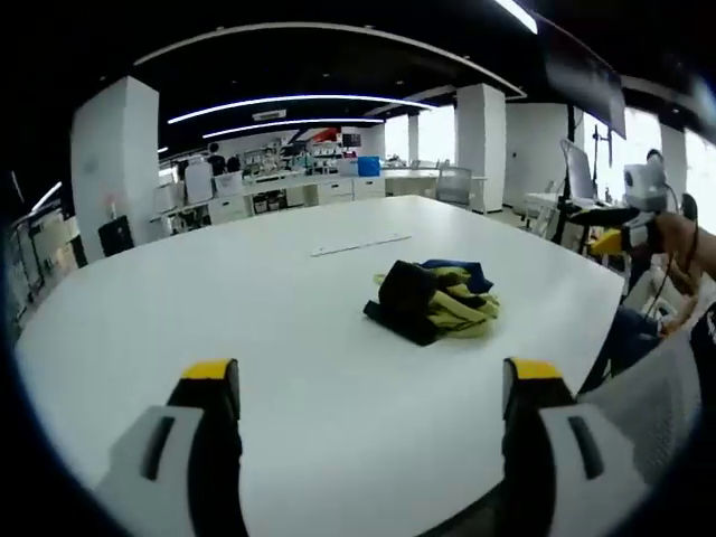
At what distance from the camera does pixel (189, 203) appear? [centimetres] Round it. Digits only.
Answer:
184
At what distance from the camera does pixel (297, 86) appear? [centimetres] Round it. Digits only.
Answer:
369
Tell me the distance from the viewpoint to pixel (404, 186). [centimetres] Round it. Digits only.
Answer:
321
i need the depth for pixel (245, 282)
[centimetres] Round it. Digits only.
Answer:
46
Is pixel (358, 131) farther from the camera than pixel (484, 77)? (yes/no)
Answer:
yes
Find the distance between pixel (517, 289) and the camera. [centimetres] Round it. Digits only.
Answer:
41
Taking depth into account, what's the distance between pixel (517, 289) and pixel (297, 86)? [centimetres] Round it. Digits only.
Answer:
522
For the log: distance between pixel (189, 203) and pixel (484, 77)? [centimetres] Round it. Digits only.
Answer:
505
